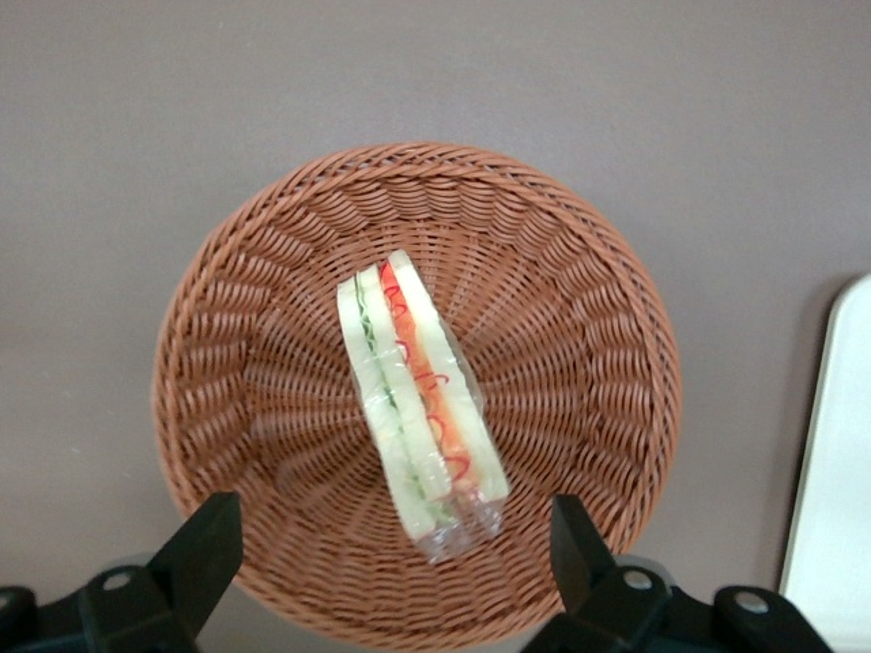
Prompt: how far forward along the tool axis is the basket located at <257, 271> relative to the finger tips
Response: 0.147m

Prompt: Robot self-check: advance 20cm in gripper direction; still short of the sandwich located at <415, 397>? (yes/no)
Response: No

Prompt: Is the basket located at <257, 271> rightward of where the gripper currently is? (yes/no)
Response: No

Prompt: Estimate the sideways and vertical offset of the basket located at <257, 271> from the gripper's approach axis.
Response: 0.089m to the left, 0.064m up

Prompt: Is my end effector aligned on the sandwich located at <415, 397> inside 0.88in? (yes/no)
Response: Yes

